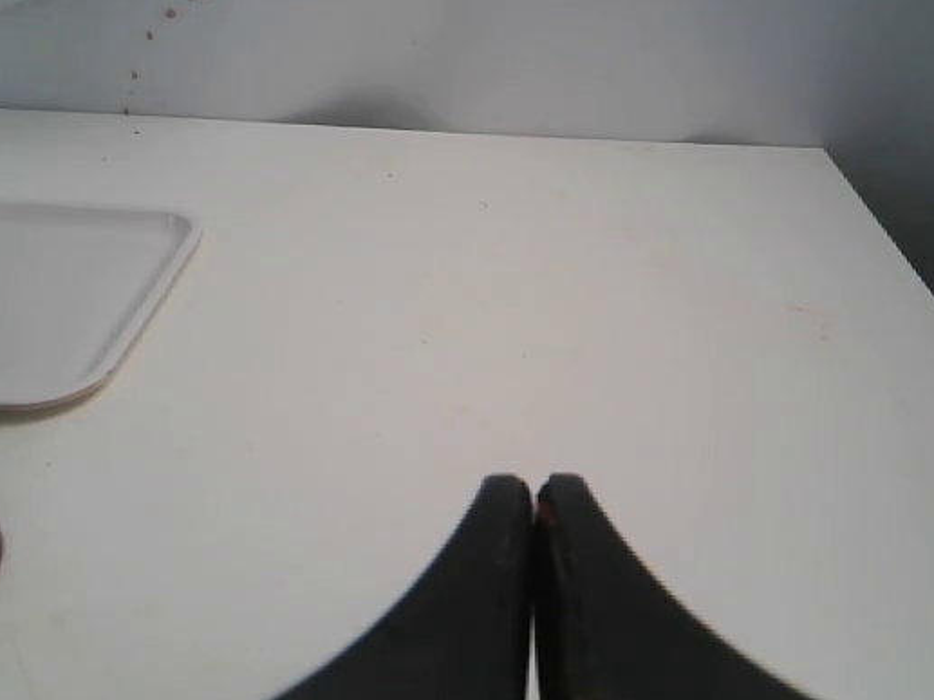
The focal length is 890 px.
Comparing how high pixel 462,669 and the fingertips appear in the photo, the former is lower.
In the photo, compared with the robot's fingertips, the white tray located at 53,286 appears higher.
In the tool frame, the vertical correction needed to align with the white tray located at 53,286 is 0.07m down.
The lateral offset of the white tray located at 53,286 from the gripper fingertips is 0.25m to the left.
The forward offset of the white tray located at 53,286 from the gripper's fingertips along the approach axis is 0.36m.
